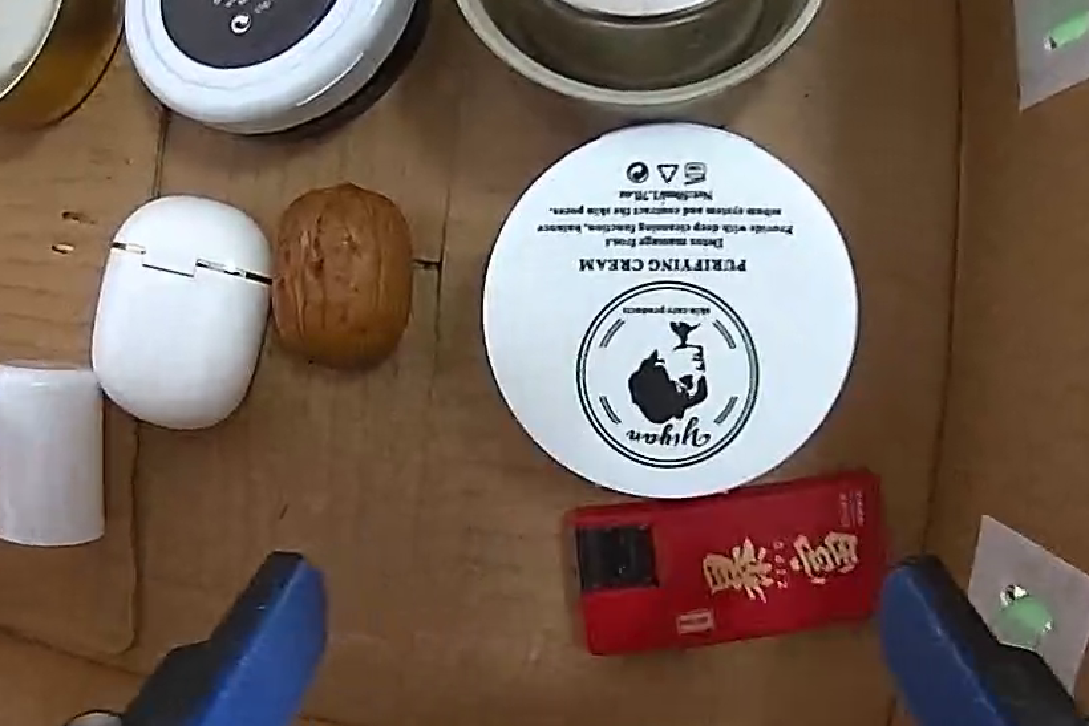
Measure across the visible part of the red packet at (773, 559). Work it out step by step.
Actual size ≈ 6.9 cm
Edges: (577, 586), (888, 544)
Size in pixels = √((888 − 577)² + (586 − 544)²) = 314 px
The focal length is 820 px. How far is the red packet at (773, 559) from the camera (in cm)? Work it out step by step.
Distance = focal length × actual size ÷ size in pixels = 820 × 6.9 ÷ 314 = 18.0 cm
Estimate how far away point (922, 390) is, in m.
0.177
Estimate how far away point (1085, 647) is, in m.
0.107
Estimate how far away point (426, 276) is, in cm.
18.7
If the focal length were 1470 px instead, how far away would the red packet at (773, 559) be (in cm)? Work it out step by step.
Distance = focal length × actual size ÷ size in pixels = 1470 × 6.9 ÷ 314 = 32.3 cm
